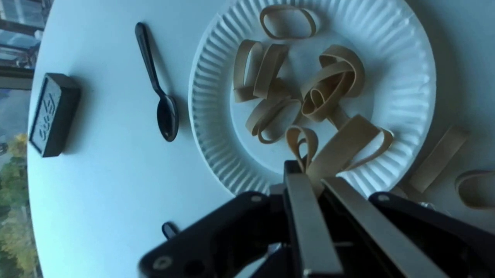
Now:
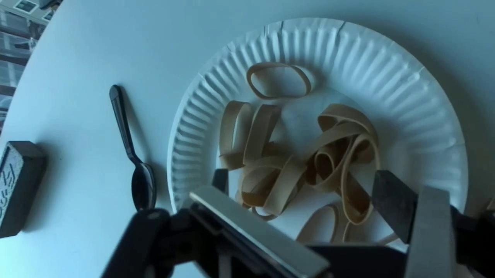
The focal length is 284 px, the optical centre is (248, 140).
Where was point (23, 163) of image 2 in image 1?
[61, 93]
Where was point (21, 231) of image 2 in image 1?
[61, 153]
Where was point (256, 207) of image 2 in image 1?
[262, 134]
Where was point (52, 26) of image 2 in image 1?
out of view
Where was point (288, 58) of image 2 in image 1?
[298, 1]
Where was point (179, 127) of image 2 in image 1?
[199, 63]
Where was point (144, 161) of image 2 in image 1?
[167, 93]
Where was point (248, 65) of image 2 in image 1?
[261, 6]
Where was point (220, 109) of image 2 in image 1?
[234, 47]
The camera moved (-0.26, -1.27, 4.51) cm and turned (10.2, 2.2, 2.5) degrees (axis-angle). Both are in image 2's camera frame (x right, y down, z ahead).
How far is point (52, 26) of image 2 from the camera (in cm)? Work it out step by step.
Same point in image 1: out of view, so can't triangulate
Depth by eye: about 39.1 cm
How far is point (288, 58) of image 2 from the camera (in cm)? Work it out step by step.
Same point in image 1: (298, 1)
Lens distortion: small
Corrected for the turn = (298, 1) rotated by (-10.2, -2.2, -2.5) degrees = (279, 58)
Disparity in x = 279 - 288 = -9 px, too small to triangulate
Depth by eye: about 22.7 cm
